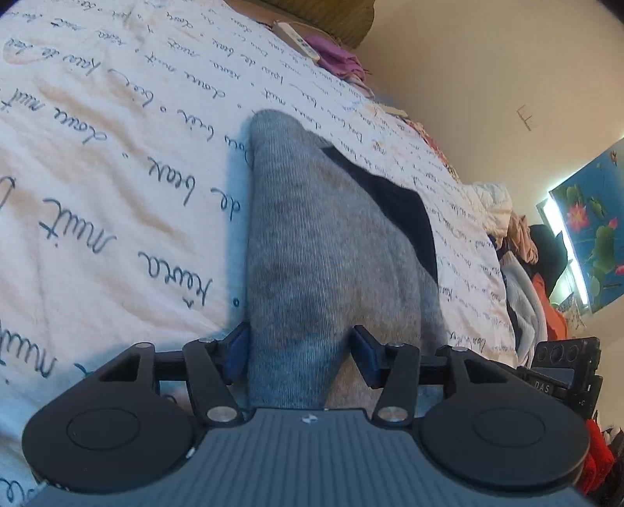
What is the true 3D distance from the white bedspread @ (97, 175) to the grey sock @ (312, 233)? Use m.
It's about 0.130m.
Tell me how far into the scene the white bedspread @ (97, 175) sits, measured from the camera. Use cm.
About 12.8cm from the camera.
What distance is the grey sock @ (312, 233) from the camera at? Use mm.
Close to 161mm.
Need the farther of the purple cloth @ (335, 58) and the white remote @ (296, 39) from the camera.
The purple cloth is farther.
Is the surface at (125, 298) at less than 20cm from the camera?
yes
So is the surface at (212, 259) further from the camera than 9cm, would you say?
yes
